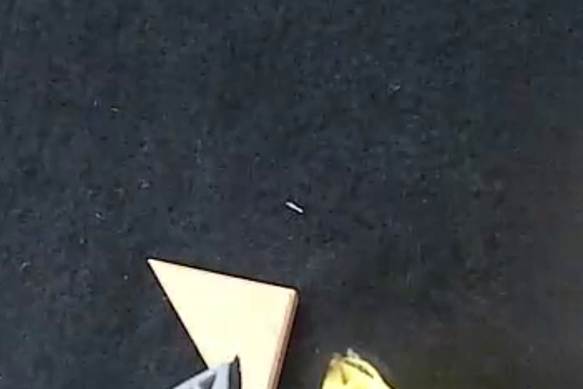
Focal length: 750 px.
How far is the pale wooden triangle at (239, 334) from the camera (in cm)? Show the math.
Real size ≈ 2.4 cm
Edge pixels: (202, 356), (298, 301)
Apparent size = √((298 − 202)² + (356 − 301)²) = 111 px
Distance from the camera = focal length × real size / apparent size = 750 × 2.4 / 111 = 16.2 cm
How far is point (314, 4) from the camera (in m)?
0.199
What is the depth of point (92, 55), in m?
0.204
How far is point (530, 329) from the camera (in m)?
0.160
